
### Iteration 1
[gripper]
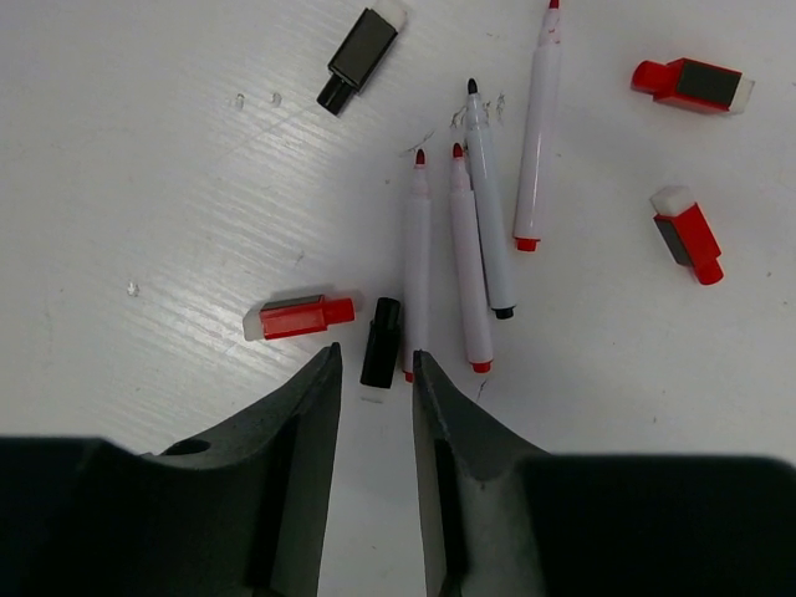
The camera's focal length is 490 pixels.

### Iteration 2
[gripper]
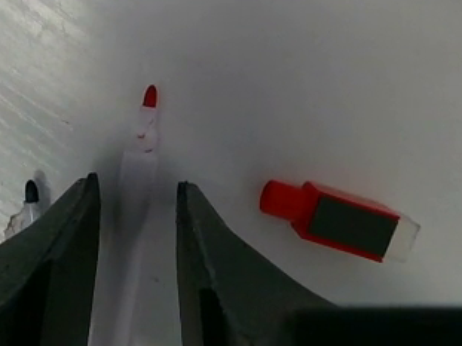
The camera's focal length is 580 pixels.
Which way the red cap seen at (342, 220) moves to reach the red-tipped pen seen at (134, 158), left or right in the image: left.
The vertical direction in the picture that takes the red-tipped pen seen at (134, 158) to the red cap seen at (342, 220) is down.
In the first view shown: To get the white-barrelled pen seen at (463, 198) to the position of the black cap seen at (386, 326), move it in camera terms 2.8cm left, 4.7cm down and 0.7cm forward.
